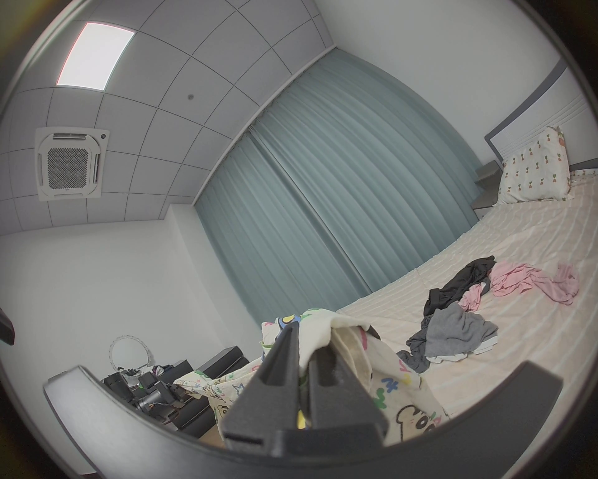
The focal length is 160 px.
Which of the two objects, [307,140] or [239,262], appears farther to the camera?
[239,262]

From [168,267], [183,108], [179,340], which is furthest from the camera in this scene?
[168,267]

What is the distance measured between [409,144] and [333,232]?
1.141 metres

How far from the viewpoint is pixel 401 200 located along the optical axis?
1.302 metres

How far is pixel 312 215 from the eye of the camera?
5.492ft

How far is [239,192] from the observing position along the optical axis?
207.0 cm

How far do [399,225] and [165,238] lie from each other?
3253 mm

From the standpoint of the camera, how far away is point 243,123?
1.841 meters

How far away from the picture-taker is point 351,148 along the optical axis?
1427 millimetres

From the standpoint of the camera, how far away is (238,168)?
2058 millimetres

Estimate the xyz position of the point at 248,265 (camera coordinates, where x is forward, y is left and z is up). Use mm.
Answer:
(2120, 685, -350)

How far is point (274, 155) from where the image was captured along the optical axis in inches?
70.54

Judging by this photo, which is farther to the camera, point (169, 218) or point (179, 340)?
point (169, 218)

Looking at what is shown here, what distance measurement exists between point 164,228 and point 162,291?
1132mm

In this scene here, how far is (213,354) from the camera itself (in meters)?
1.786

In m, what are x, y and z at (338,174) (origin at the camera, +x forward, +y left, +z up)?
(1.515, -0.397, 0.654)

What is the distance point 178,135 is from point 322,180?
178.5 cm

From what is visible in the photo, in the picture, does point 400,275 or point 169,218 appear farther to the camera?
point 169,218

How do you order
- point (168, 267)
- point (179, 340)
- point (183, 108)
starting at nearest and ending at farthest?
1. point (183, 108)
2. point (179, 340)
3. point (168, 267)

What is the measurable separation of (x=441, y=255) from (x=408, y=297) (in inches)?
17.12

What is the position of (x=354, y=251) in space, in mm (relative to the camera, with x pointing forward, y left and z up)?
(1527, -549, -109)

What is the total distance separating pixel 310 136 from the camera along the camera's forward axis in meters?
1.584

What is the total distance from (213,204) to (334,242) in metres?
1.952
